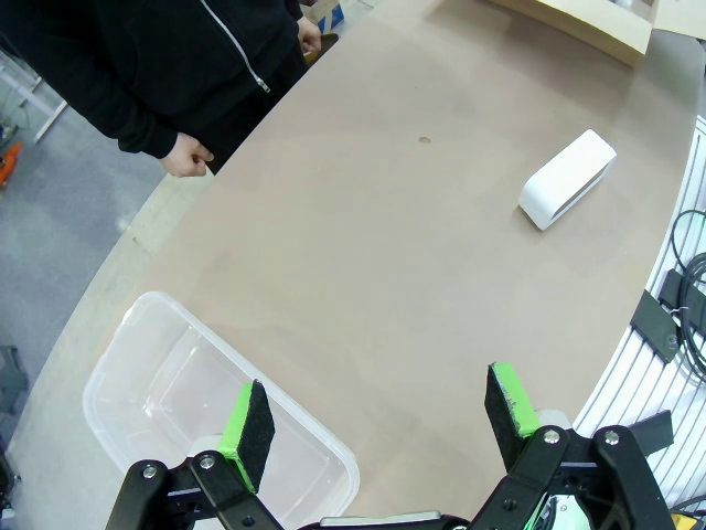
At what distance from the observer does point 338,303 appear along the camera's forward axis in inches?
19.24

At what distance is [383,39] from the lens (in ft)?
1.949

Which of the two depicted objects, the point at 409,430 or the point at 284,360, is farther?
the point at 284,360

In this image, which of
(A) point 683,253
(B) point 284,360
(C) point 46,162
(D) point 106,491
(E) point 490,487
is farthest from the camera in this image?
(C) point 46,162

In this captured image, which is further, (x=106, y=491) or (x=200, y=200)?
(x=106, y=491)

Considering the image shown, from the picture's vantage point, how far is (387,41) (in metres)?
0.590

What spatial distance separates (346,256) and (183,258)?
0.808ft

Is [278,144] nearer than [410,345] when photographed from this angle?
No

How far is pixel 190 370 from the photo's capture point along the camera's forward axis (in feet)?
1.666

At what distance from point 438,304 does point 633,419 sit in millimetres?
401

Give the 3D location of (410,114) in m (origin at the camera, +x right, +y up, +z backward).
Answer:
(0.085, 0.224, -0.541)

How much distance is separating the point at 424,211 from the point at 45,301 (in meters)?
2.173

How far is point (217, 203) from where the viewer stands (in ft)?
1.854

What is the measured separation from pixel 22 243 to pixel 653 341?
291.1cm

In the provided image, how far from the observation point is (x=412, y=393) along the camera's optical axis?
442 millimetres

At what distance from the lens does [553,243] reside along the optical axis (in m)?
0.453

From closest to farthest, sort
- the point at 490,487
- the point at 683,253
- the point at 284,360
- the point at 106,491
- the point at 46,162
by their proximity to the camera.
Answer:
1. the point at 490,487
2. the point at 284,360
3. the point at 683,253
4. the point at 106,491
5. the point at 46,162

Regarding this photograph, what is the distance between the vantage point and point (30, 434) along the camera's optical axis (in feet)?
5.090

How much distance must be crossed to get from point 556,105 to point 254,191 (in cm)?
46.5

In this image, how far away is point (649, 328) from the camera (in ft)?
1.669

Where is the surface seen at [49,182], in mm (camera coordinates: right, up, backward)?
(-1908, 549, -1958)

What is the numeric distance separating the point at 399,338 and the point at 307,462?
19.0 centimetres

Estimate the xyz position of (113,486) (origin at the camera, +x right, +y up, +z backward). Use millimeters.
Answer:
(-1095, -993, -1404)
